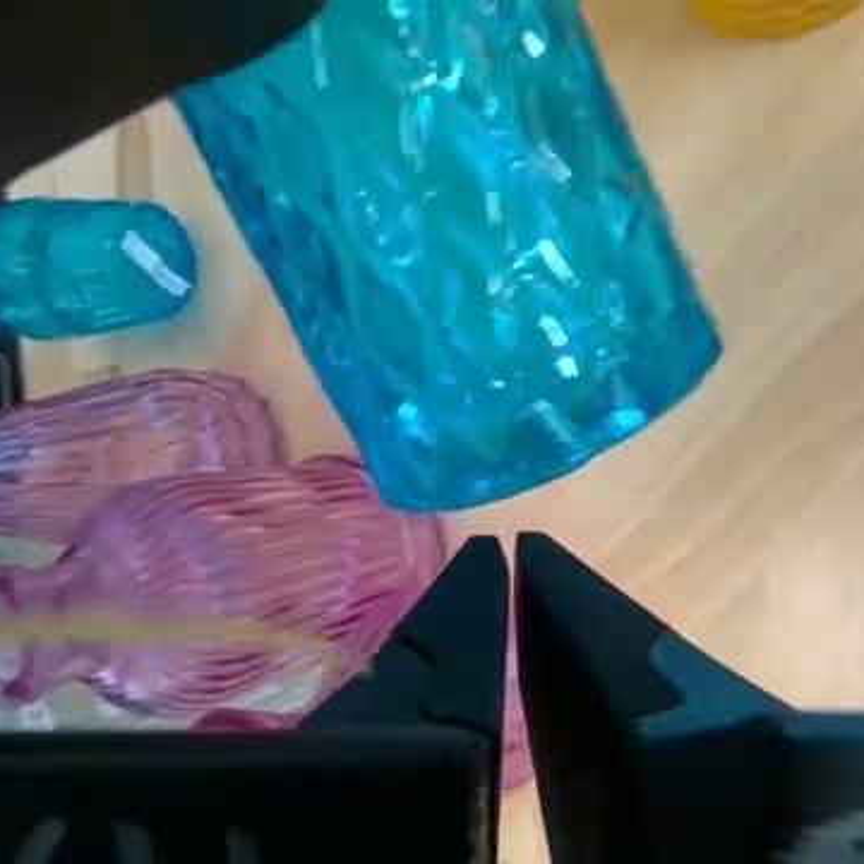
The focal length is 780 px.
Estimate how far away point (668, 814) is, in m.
0.051
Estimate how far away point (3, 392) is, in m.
0.451
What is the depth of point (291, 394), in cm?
28.6
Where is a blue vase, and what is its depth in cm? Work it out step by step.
Location: (90, 265)
Edges: (86, 202), (86, 334)
Size in the image = 334 - 202 = 132 px
Real size ~ 6.0 cm
Distance = focal length * real size / size in the image = 780 * 6.0 / 132 = 35.5 cm
